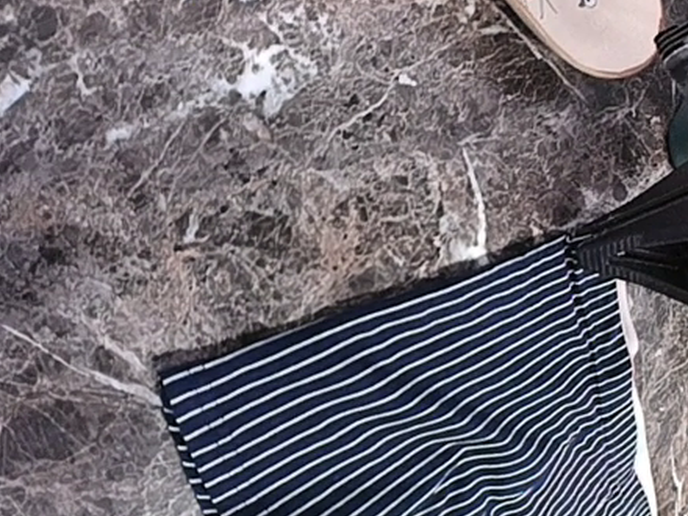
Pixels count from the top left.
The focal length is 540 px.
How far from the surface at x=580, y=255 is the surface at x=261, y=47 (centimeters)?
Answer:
About 17.9 centimeters.
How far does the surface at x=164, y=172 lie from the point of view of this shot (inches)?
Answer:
About 6.7 inches.
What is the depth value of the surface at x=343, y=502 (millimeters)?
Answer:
About 191 millimeters.
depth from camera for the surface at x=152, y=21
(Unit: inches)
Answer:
About 6.6 inches.
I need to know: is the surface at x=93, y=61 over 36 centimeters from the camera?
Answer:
No.
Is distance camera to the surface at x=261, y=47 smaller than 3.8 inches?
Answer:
No.
